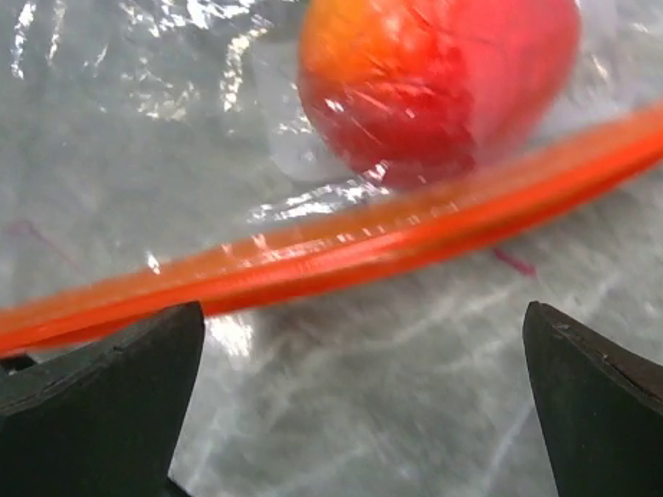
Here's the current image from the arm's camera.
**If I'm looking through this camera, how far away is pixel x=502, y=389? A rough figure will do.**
About 0.19m from the camera.

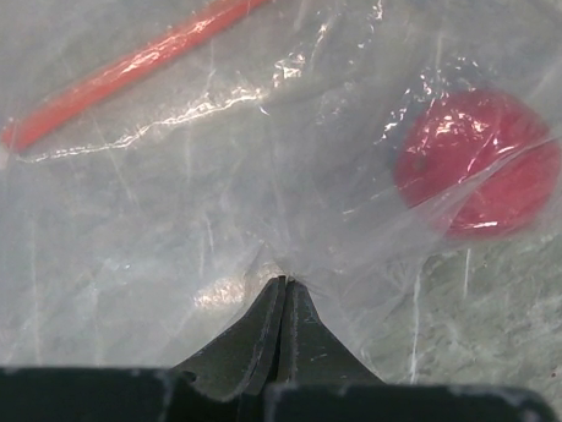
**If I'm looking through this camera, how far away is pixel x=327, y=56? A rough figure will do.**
About 0.26m from the camera.

